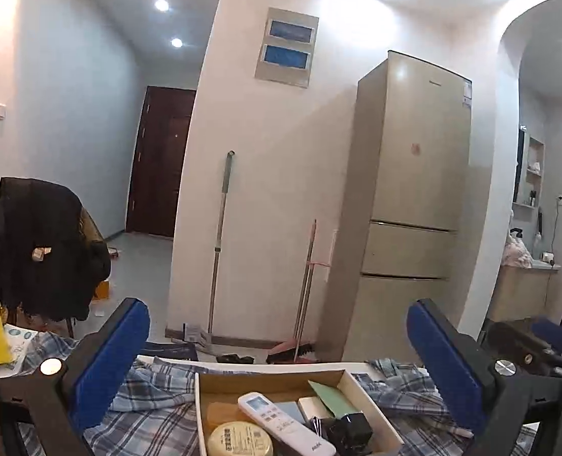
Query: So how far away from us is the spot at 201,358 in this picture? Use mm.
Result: Looks like 1678 millimetres.
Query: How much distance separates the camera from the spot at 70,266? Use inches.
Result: 47.5 inches from the camera.
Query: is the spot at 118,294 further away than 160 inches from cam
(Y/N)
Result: N
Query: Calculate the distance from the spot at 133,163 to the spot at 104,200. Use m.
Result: Straight line: 0.974 metres.
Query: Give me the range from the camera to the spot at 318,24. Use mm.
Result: Maybe 1649 millimetres.
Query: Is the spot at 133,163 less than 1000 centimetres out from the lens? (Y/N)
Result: Y
